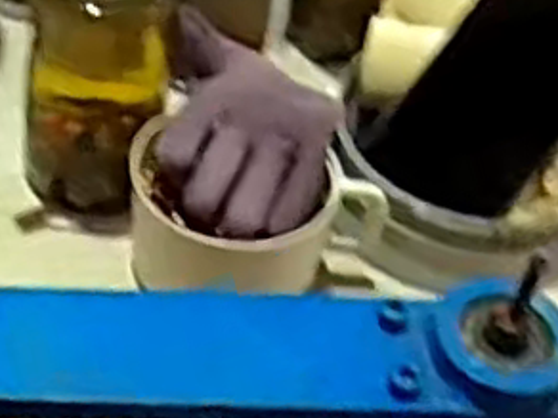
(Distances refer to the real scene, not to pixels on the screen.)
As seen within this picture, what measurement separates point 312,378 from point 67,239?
279 millimetres

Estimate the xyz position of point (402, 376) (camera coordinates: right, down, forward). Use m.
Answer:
(0.042, 0.059, 0.435)

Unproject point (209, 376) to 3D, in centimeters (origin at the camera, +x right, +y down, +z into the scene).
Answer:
(-2.6, 6.2, 44.2)

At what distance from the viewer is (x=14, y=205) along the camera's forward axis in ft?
2.277

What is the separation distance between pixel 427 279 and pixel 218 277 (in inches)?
4.63

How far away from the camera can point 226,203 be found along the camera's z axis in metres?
0.625

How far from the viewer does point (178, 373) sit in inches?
17.42

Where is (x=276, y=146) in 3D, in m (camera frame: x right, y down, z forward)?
(-0.002, -0.035, 0.659)

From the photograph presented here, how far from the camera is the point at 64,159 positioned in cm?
67.5

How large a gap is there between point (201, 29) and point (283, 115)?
0.067m

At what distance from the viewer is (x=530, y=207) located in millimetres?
702

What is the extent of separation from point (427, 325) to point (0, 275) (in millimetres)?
295

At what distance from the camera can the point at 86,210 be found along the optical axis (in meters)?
0.696

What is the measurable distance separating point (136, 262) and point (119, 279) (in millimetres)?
14

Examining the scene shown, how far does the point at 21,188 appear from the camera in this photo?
0.703 m

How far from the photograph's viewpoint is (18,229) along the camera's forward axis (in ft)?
2.237

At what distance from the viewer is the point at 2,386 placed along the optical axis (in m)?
0.431
